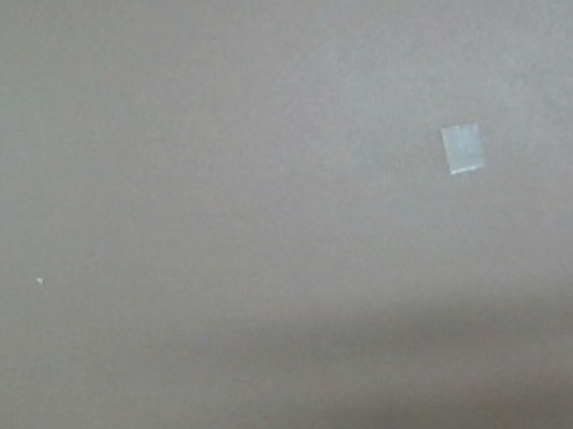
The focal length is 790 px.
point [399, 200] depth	0.520 m.
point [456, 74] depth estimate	0.507 m.
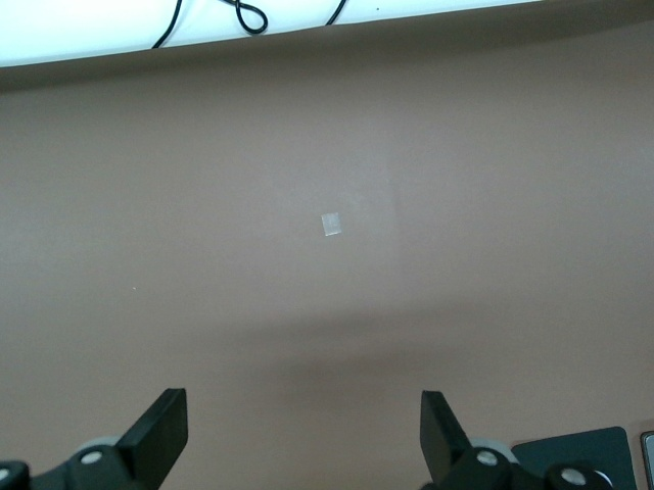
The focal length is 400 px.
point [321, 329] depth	0.569 m.
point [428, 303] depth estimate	0.563 m.
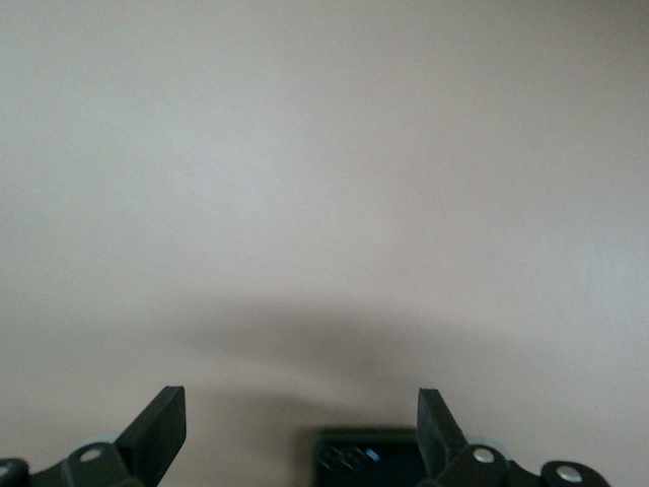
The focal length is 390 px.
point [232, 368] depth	0.232 m.
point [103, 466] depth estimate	0.100 m.
